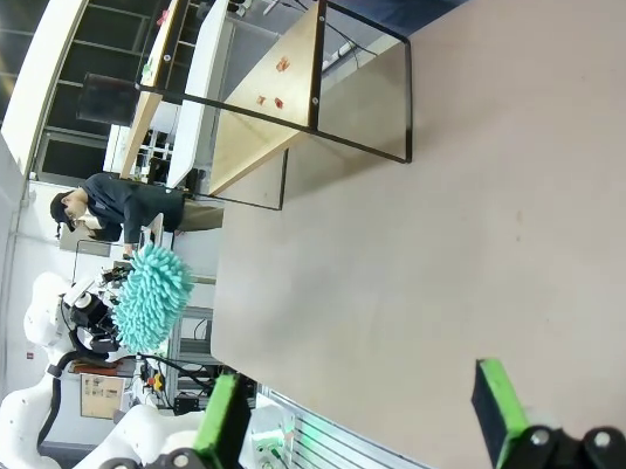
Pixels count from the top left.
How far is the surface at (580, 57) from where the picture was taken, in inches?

Depth: 13.5 inches.

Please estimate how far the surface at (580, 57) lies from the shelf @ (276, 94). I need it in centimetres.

Somewhere around 40.8 centimetres.

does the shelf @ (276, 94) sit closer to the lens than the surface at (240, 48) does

Yes.

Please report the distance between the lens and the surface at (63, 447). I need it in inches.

176.8 inches, roughly.

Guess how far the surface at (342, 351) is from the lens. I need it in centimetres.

Roughly 63.0 centimetres from the viewpoint.

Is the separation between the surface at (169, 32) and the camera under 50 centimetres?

Yes.

